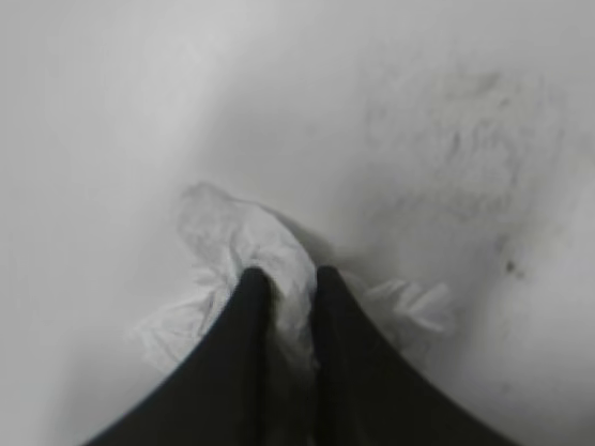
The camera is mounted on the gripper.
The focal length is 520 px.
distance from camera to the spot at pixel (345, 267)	111 millimeters
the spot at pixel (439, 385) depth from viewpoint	119 millimeters
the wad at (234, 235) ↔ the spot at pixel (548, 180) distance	66 millimeters
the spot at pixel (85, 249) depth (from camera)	113 millimeters
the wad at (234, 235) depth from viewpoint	108 millimeters
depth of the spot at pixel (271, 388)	99 millimeters
